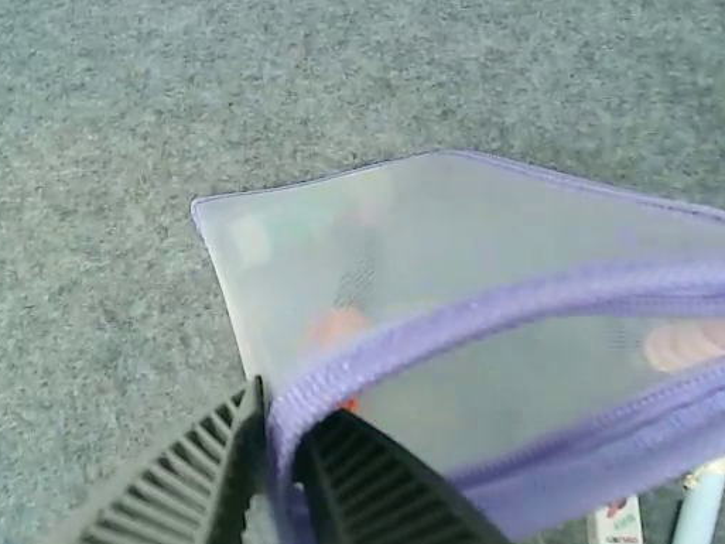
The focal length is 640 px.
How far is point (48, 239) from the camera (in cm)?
30.7
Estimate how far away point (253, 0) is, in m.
0.341
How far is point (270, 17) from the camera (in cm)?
33.7
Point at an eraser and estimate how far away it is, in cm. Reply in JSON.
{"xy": [616, 534], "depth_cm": 24.7}
